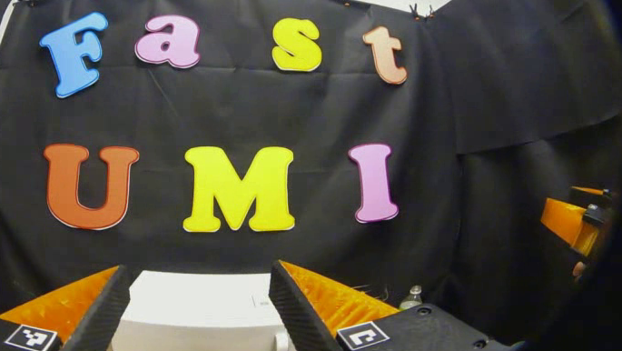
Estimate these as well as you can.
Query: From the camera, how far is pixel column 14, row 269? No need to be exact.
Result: Looks like 49 centimetres.
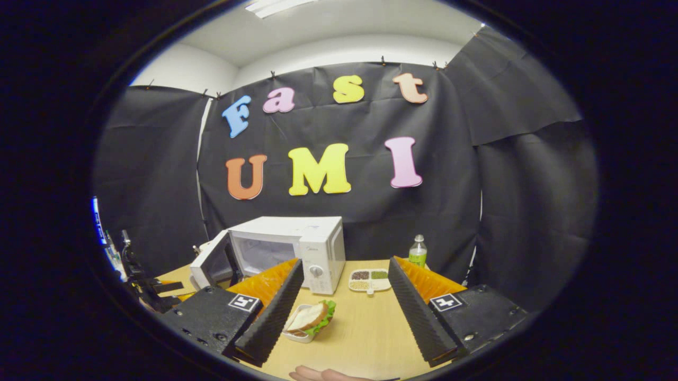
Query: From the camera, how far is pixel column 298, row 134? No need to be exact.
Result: Looks like 89 centimetres.
